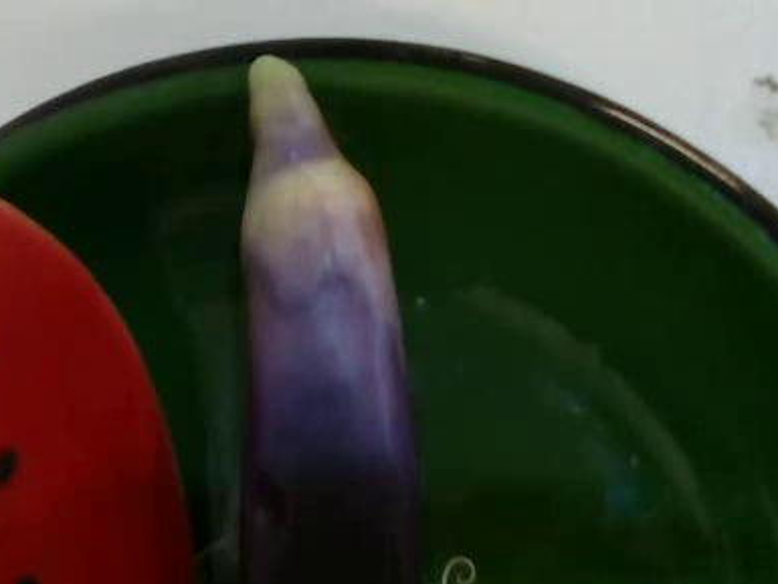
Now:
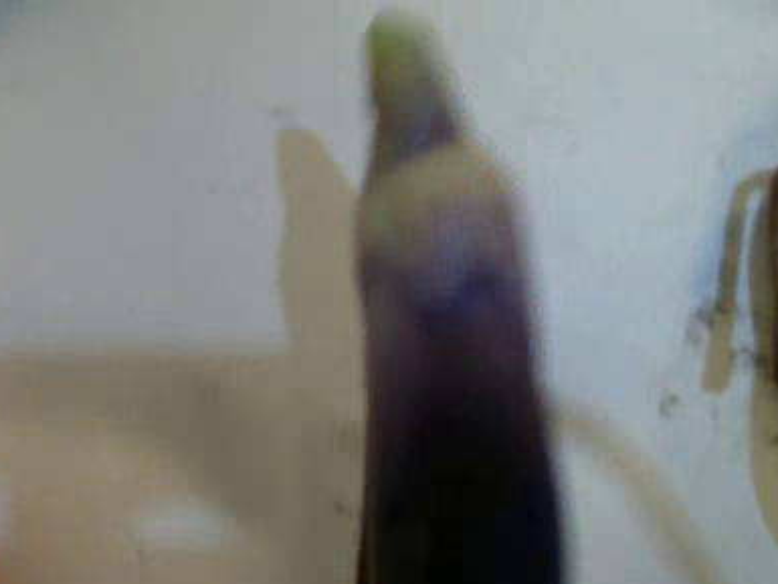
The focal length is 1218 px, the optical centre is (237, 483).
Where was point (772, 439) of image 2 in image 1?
out of view
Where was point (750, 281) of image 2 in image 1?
out of view
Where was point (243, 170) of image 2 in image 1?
out of view
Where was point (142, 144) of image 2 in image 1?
out of view
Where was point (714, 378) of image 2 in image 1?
out of view
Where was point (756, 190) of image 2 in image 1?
out of view
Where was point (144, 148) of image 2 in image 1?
out of view
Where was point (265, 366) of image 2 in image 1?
out of view
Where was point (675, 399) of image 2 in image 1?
out of view
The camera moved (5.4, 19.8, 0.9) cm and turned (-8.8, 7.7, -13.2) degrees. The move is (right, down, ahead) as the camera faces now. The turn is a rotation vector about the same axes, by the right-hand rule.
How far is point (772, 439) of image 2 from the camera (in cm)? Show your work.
Match in image 1: out of view, so can't triangulate
Depth: about 23.9 cm
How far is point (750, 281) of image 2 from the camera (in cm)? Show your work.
Match in image 1: out of view, so can't triangulate
Depth: about 23.6 cm
